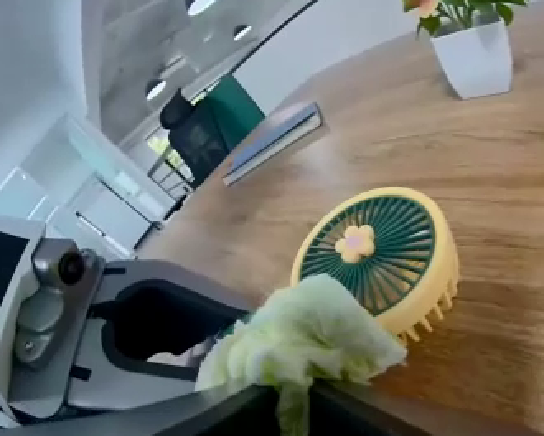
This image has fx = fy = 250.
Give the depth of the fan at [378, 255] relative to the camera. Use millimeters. About 111 mm
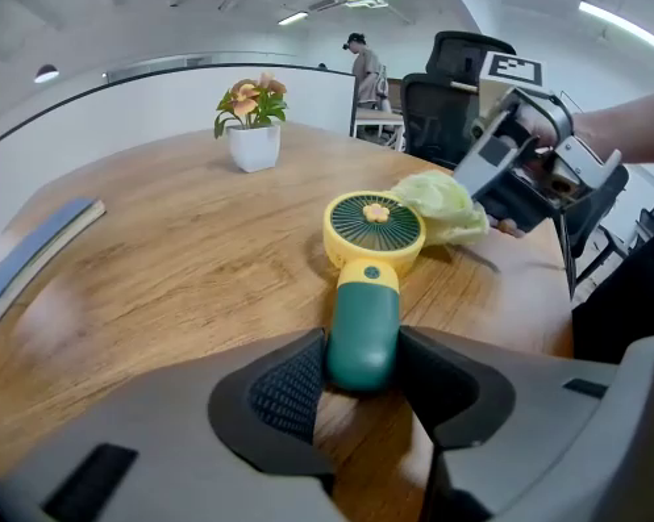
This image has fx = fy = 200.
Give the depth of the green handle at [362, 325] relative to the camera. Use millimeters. About 97 mm
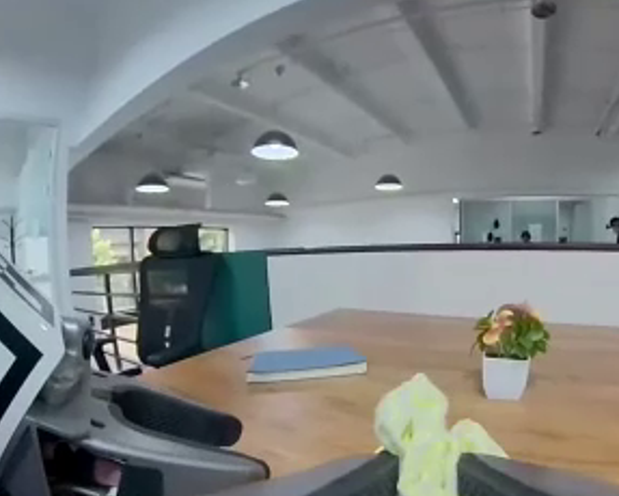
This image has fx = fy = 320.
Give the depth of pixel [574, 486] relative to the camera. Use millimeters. About 49 mm
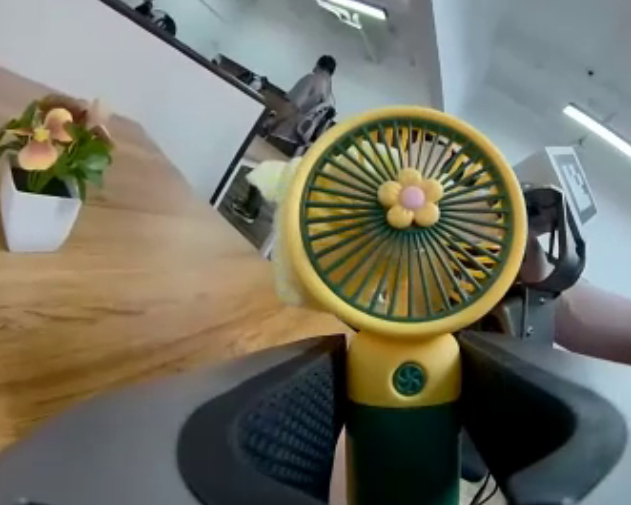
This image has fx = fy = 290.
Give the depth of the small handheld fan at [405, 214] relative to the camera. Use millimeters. About 82 mm
